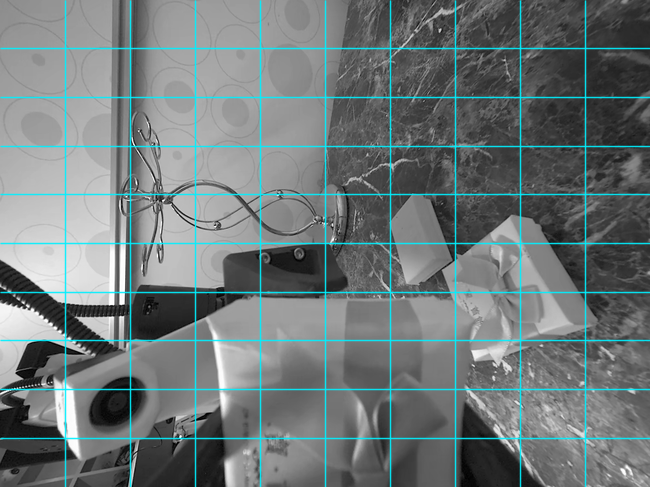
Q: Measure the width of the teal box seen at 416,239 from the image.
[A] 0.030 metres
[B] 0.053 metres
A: B
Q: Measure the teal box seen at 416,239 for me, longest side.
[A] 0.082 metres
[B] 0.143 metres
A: A
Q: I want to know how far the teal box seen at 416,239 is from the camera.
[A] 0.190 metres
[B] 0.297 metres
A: B
